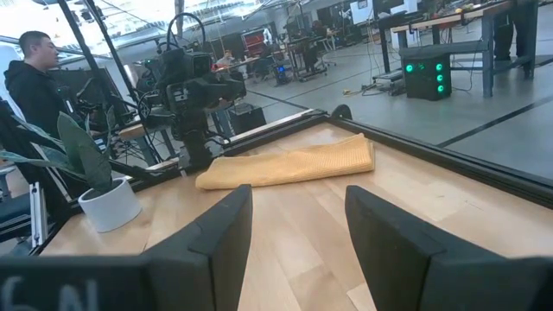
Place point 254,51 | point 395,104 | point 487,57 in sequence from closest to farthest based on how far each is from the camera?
point 487,57 → point 395,104 → point 254,51

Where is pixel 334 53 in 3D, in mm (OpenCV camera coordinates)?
(1209, -2096, 5674)

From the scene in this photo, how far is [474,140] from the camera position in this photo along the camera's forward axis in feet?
8.526

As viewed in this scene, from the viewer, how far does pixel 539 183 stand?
32.8cm

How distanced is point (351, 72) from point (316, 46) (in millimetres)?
872

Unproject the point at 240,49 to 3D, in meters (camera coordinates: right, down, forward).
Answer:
(-0.665, -2.041, 5.351)

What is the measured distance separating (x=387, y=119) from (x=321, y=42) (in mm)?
2718

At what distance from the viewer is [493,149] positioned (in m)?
2.364

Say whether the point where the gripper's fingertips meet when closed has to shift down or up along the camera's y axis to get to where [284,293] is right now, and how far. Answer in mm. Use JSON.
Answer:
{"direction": "down", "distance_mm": 130}

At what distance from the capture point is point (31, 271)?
0.108ft

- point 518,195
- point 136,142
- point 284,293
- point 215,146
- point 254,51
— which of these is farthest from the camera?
point 254,51

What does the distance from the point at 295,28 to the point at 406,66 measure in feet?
7.984

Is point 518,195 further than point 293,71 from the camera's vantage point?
No

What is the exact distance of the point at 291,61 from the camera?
18.480ft

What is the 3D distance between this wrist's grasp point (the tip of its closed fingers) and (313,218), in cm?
31.5

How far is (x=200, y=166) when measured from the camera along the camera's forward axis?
0.742 meters

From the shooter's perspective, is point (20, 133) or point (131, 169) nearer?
point (20, 133)

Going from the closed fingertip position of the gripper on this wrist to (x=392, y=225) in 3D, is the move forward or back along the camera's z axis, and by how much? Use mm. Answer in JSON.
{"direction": "back", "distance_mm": 36}

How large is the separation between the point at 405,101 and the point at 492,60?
110.4 cm

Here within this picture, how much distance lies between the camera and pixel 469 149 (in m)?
2.491

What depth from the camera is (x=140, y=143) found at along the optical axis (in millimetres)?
2063

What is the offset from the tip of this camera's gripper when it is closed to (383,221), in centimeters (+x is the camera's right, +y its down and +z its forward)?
(1.9, 0.0, -3.2)

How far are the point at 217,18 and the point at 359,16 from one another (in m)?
2.582

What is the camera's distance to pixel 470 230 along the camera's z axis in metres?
0.310

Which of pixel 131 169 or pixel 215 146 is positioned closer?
pixel 131 169

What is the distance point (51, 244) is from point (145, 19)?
4696 millimetres

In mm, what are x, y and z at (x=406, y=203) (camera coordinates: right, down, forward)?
(182, 65, 386)
